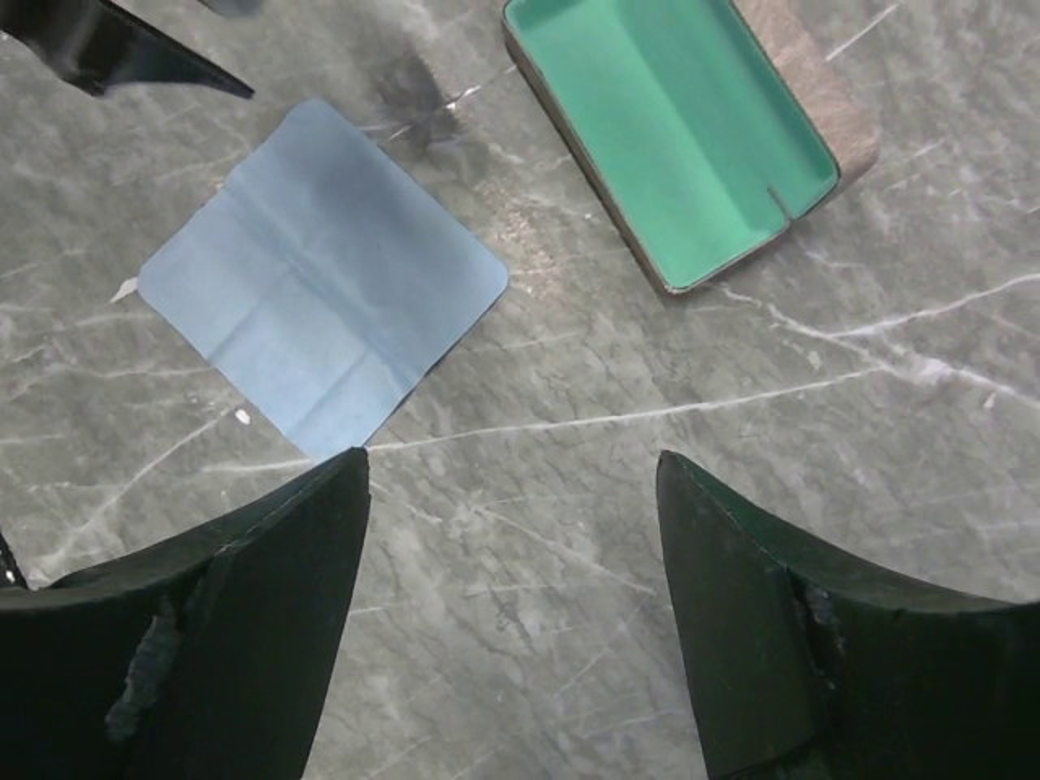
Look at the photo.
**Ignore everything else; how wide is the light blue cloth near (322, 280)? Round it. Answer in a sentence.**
I'd put it at 14 centimeters.

